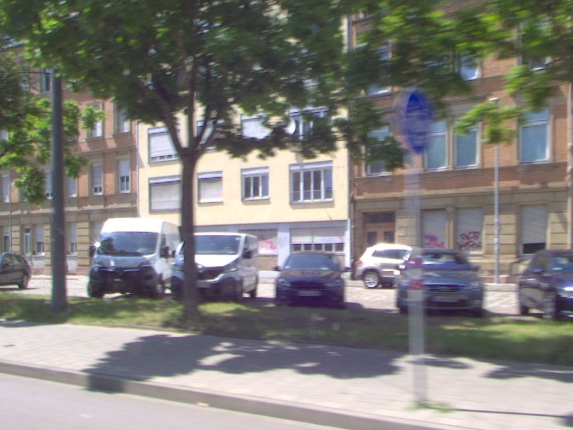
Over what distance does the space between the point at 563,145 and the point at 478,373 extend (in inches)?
755

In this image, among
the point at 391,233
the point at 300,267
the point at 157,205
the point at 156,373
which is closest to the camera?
the point at 156,373

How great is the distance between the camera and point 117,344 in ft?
32.2

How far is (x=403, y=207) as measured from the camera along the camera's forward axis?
27091mm

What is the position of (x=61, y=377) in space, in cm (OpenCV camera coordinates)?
(-299, 208, 800)

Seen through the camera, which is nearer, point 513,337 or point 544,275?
point 513,337

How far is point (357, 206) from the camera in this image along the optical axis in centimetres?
2826

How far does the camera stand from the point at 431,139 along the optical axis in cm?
587

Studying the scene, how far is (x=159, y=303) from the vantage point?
1572 centimetres

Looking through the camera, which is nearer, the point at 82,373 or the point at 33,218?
the point at 82,373

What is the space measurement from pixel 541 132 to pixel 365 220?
8.37 meters

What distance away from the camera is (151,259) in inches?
707

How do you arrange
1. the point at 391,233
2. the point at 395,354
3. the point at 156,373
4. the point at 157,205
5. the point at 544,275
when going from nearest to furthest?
the point at 156,373 < the point at 395,354 < the point at 544,275 < the point at 391,233 < the point at 157,205

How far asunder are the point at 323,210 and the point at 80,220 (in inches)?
688

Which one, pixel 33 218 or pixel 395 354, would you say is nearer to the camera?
pixel 395 354

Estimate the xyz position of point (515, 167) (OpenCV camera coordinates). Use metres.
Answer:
(9.21, -1.82, 24.56)

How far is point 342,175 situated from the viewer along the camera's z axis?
2877 centimetres

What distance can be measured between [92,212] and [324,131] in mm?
28200

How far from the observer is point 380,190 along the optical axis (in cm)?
2779

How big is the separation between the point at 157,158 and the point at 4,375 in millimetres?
27828

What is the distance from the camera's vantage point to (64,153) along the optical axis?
14.5 metres

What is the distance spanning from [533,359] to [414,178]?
64.8 ft

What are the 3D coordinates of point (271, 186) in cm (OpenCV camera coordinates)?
(-76, -136, 3086)
